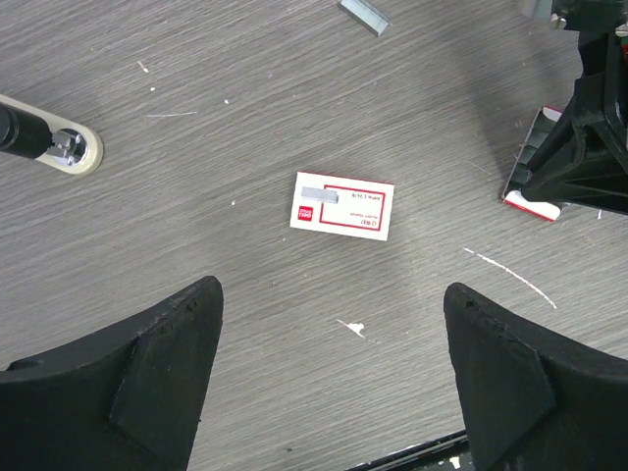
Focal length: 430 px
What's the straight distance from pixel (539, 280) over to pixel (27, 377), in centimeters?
30.7 centimeters
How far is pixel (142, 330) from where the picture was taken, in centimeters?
9.6 centimeters
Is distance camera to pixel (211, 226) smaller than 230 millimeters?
no
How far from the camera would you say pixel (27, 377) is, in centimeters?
6.2 centimeters
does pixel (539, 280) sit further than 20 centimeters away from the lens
yes
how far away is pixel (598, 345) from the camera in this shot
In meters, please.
0.291 meters
